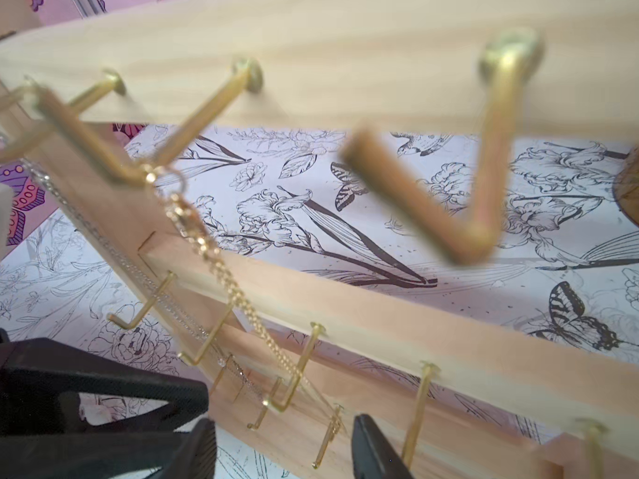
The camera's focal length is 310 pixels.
I'm trying to aim at the top crossbar at <328, 56> — tell me the sideways and up/down shift. Use inches. -> 0.3 inches to the right, 3.7 inches up.
How much more forward travel do the fingers need to be level with the top crossbar at <328, 56>? Use inches. -> 0.3 inches.
